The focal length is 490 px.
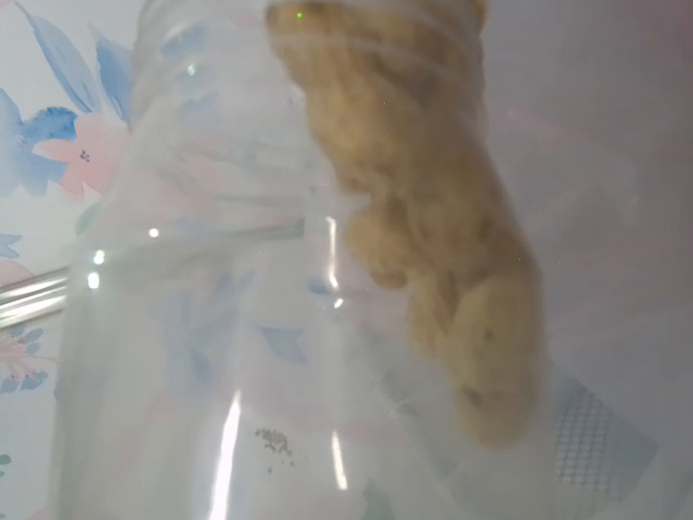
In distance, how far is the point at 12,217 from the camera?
515mm

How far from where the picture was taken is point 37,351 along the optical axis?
515mm

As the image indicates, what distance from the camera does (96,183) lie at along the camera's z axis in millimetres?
537

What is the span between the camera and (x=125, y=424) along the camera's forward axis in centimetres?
12.4

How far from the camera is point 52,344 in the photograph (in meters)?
0.52

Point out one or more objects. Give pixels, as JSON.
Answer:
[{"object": "tilted clear jar", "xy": [211, 360]}]

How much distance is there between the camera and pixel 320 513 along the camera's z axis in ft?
0.34

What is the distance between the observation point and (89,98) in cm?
48.5

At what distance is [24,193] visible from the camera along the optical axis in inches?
19.97
